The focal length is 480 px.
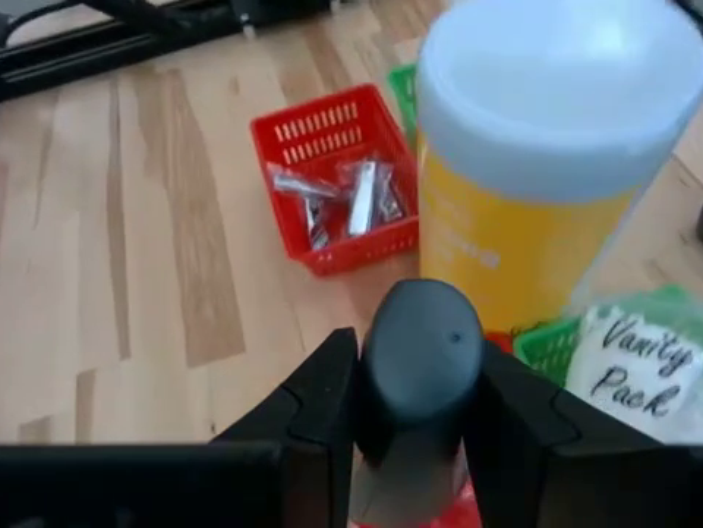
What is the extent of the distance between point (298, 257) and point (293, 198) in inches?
3.27

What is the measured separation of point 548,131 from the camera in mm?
158

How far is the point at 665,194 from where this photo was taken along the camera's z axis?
386 millimetres

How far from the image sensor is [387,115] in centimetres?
39.4

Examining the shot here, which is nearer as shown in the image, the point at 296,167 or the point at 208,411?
the point at 208,411

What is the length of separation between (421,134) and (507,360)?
13.7 centimetres

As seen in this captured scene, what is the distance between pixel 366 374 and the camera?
83 millimetres

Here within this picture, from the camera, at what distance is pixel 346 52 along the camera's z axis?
528 millimetres

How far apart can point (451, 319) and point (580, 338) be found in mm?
223

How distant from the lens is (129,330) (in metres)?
0.39

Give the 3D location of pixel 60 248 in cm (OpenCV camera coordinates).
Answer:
(-26.5, -1.4, 43.7)

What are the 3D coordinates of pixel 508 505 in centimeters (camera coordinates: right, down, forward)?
(2.4, 3.7, 7.2)

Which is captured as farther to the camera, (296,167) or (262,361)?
(296,167)

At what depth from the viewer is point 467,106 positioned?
16.9 cm

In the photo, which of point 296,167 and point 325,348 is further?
point 296,167

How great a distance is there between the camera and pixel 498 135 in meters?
0.16

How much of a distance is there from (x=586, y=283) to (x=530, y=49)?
0.450 feet
